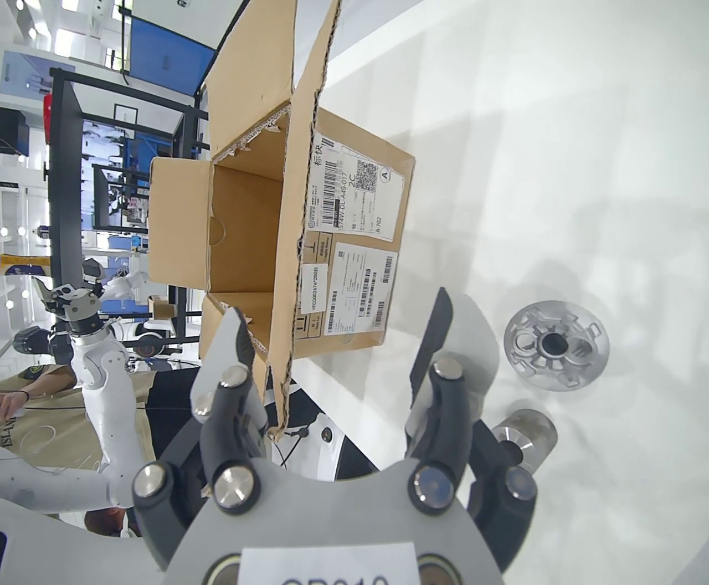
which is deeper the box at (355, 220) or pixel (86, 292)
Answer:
pixel (86, 292)
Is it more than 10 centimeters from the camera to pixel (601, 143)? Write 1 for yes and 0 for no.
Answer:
1
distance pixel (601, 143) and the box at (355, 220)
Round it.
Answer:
21 centimeters
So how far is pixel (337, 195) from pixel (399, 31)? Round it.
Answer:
27 centimeters
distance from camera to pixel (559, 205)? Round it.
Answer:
21 centimeters
